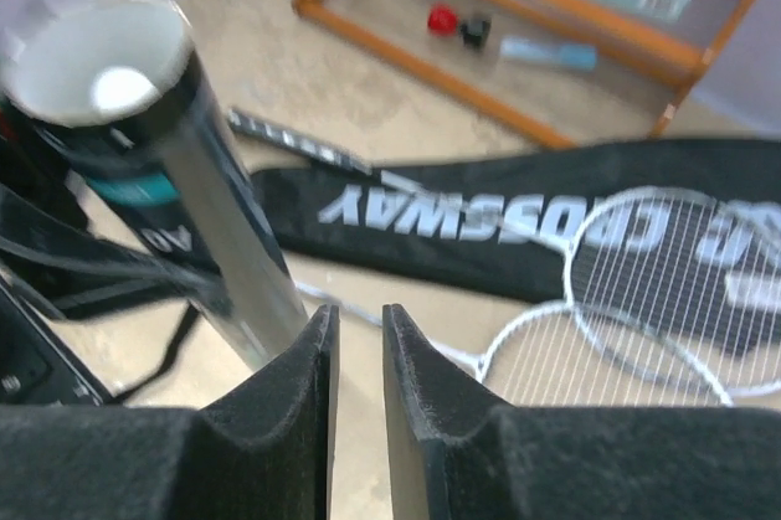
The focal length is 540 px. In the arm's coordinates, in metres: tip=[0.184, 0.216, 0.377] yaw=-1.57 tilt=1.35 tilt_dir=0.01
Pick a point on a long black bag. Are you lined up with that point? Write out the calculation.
Long black bag: at (343, 221)
Where the gripper would land if lowered vertically: (380, 456)
Offset right in the image ≈ -0.039 m
Offset up in the image ≈ 0.243 m
Image right, in the arm's axes = (cos(yaw), sin(yaw)) = (cos(-1.57), sin(-1.57)) = (0.001, -1.000)
Image up, in the arm's axes = (-sin(yaw), cos(yaw)) = (1.000, 0.001)
Move = offset right × image right + offset up × image up = -0.039 × (0.001, -1.000) + 0.243 × (1.000, 0.001) = (0.243, 0.039) m
New position = tip + move = (0.184, 0.216) + (0.243, 0.039) = (0.427, 0.255) m
Length of the move = √(0.243² + 0.039²) = 0.246 m
Lined up (within 0.02 m)? 0.246 ≥ 0.02, so no
